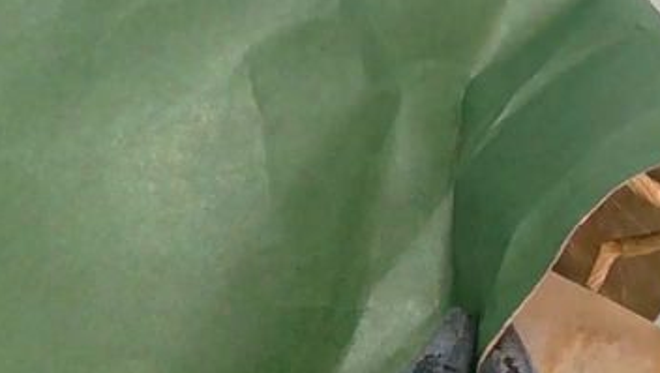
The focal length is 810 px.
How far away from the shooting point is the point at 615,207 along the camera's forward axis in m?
0.17

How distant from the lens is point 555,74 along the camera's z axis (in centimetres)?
17.7

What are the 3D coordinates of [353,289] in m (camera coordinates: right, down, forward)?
(0.007, 0.026, 0.205)

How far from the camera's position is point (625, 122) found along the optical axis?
0.479 ft

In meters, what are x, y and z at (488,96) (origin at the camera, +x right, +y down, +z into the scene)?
(0.038, -0.022, 0.192)

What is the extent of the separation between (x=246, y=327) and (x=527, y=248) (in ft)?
0.30

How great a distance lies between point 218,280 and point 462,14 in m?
0.09

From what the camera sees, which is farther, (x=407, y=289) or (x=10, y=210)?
(x=10, y=210)

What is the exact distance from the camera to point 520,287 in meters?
0.13

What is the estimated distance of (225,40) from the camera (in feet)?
0.70

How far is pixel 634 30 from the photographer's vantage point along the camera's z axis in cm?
17.2

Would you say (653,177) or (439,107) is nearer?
(653,177)

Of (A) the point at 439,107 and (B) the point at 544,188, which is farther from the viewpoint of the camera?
(A) the point at 439,107

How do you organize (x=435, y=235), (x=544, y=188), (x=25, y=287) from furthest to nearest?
(x=25, y=287) > (x=435, y=235) > (x=544, y=188)

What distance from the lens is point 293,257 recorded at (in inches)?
8.16

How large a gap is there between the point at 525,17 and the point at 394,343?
3.39 inches

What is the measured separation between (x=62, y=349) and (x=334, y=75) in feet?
0.31

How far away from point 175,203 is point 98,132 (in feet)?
0.09

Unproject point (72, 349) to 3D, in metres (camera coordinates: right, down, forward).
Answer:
(-0.061, 0.040, 0.215)

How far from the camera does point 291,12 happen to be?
211 millimetres

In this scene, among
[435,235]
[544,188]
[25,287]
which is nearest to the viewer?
[544,188]

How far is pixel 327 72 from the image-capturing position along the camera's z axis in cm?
20.8

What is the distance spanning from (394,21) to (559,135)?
6.7 cm
